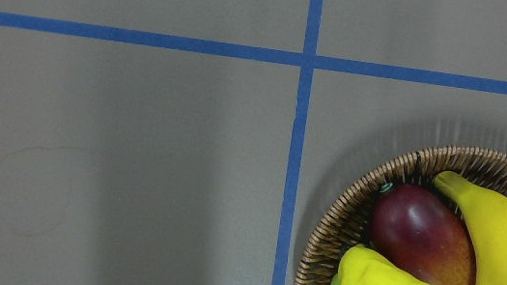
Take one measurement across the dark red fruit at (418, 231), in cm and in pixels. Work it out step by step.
True span ≈ 7.3 cm
Endpoints: (373, 206), (474, 263)
Apparent span = √((474 - 373)² + (263 - 206)²) = 116 px
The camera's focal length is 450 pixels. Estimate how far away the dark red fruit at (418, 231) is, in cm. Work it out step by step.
Distance = focal length · true span / apparent span = 450 · 7.3 / 116 = 28.3 cm
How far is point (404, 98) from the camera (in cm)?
34.7
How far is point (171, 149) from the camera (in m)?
0.343
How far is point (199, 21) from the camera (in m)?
0.339
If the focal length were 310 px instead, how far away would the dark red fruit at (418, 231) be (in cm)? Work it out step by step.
Distance = focal length · true span / apparent span = 310 · 7.3 / 116 = 19.5 cm
